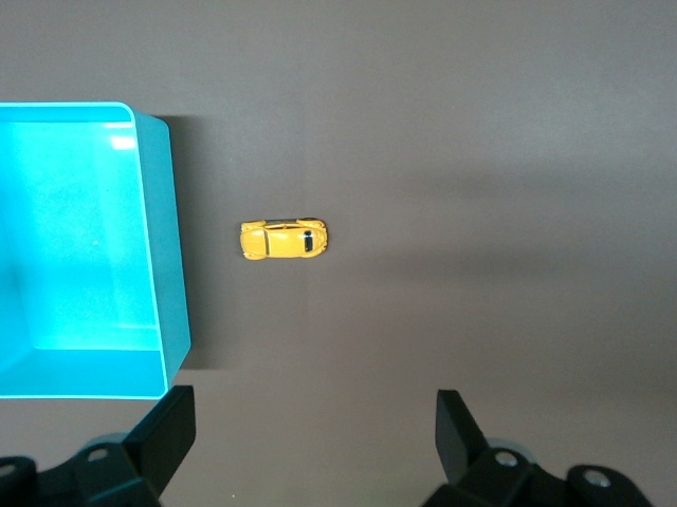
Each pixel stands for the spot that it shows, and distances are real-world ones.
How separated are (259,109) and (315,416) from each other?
16.51 inches

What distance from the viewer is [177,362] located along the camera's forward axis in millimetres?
502

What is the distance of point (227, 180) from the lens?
501 millimetres

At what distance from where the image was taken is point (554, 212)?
50.6 centimetres

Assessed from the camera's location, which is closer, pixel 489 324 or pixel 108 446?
pixel 108 446

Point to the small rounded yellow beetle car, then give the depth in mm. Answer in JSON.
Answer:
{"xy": [284, 240], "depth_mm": 483}

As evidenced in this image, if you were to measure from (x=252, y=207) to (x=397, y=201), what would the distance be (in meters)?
0.179

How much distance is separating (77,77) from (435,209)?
44.8 cm

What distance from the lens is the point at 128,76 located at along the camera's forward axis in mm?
469

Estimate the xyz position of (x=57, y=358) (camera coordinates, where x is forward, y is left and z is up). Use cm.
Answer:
(54.1, 37.9, -13.4)

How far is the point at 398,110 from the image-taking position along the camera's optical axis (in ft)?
1.566

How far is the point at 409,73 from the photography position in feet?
1.531

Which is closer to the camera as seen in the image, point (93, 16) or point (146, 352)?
point (93, 16)

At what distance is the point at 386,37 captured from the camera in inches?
18.00

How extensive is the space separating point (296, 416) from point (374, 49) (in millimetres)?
490

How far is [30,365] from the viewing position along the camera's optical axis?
20.64 inches

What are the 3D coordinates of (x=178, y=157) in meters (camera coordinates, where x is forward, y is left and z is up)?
(0.494, 0.198, 0.121)

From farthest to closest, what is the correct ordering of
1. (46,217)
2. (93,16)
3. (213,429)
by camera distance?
1. (213,429)
2. (46,217)
3. (93,16)
